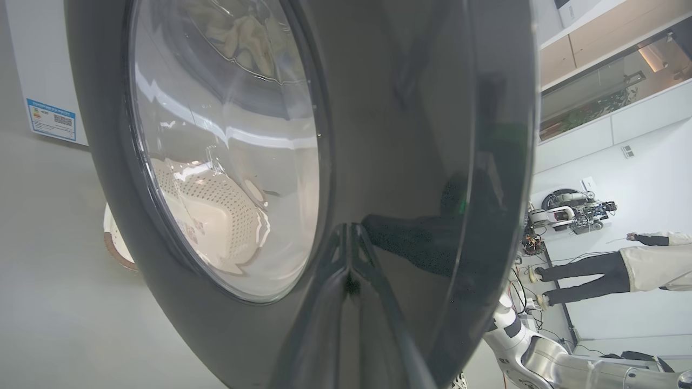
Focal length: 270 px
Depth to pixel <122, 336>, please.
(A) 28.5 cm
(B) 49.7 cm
(B)
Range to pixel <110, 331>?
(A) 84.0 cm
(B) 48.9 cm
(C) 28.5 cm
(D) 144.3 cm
(B)
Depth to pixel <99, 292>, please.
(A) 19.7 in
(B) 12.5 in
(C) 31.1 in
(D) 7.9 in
(A)
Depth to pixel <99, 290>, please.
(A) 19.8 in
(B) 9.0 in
(A)
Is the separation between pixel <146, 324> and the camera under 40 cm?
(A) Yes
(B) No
(B)
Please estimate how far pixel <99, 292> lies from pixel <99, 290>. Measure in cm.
0.4 cm.
